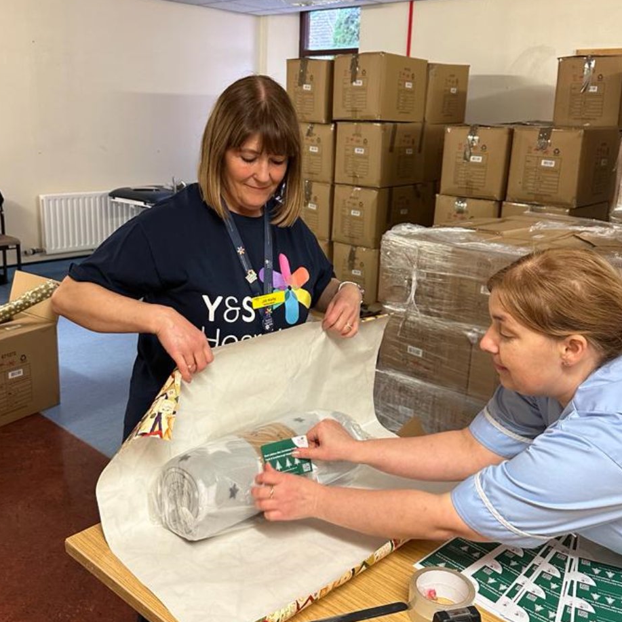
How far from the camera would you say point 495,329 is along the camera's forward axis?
107cm

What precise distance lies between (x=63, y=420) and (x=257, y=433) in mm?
2374

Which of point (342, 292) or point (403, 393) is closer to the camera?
point (342, 292)

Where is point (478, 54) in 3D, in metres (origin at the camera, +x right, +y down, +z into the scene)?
(1.46, -2.23, 5.92)

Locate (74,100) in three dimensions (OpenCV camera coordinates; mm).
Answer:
(-2192, -1947, 6280)

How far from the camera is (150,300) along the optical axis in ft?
4.65

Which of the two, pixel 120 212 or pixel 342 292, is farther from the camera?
pixel 120 212

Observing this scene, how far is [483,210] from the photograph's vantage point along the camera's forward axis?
12.2 feet

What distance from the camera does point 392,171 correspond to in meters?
4.11

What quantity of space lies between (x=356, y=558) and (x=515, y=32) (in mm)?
5596

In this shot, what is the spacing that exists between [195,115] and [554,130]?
4.82 meters

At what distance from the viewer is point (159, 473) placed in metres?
1.14

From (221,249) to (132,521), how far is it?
0.57 metres

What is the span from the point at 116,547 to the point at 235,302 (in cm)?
54

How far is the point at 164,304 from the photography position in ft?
4.60

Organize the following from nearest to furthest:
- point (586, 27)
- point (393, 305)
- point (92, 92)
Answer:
point (393, 305)
point (586, 27)
point (92, 92)

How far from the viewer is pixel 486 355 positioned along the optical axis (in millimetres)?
2328

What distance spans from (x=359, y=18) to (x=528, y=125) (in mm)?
3659

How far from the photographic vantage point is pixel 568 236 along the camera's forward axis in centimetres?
236

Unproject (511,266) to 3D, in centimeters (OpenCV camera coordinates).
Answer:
(32, -7, 108)

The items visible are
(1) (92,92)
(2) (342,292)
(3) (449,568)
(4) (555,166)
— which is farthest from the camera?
(1) (92,92)

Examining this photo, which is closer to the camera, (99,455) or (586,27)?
(99,455)

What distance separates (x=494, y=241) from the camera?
7.58 feet
